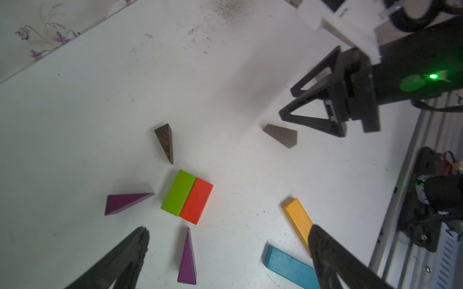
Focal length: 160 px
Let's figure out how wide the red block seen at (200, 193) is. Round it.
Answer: ~3 cm.
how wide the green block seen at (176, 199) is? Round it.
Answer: ~3 cm.
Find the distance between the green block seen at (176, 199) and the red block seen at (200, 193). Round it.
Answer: ~4 cm.
